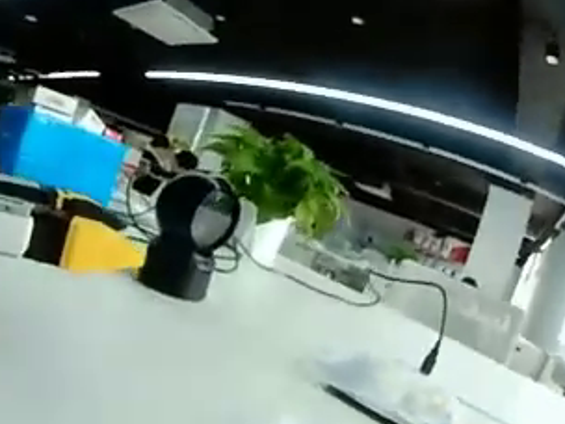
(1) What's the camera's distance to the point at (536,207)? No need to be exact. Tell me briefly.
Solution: Close to 4.8 m.
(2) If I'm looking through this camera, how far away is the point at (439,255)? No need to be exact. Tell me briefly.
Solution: Somewhere near 5.3 m.
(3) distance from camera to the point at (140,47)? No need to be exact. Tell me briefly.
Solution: Somewhere near 4.7 m.
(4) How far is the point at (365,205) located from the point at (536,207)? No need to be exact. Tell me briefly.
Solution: I'd say 2.6 m.
